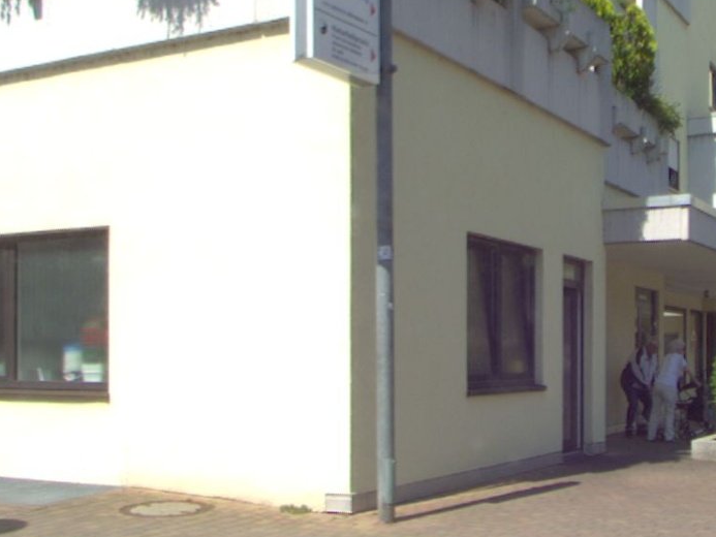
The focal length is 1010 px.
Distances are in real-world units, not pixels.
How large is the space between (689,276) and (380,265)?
39.7 ft

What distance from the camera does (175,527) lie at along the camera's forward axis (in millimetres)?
7535

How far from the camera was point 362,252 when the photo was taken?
8276 mm

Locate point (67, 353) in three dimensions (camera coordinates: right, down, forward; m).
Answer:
(-2.80, 0.81, 10.12)

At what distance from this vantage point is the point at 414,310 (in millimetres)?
8967

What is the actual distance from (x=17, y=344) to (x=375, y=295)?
4.06m

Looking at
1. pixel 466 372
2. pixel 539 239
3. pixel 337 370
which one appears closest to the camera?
pixel 337 370

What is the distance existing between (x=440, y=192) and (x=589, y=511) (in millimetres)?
3121

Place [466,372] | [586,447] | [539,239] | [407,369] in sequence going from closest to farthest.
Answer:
[407,369] < [466,372] < [539,239] < [586,447]

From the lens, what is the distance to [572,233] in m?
12.2

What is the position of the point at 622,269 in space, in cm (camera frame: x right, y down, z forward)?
(443, 0, 1663)

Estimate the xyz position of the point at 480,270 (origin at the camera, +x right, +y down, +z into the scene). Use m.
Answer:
(1.31, 0.01, 10.56)

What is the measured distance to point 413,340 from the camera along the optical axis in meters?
8.96

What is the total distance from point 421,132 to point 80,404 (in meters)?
4.02

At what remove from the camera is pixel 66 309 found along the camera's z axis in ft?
33.0

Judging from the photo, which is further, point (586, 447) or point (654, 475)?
point (586, 447)

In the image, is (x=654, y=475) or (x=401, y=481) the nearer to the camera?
(x=401, y=481)

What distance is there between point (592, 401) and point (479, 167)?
4.08 metres

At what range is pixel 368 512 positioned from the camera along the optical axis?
8107mm

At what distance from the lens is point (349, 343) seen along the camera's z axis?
8141 millimetres

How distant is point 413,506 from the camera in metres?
8.49

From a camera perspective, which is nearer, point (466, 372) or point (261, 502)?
point (261, 502)

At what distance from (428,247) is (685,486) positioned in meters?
3.46
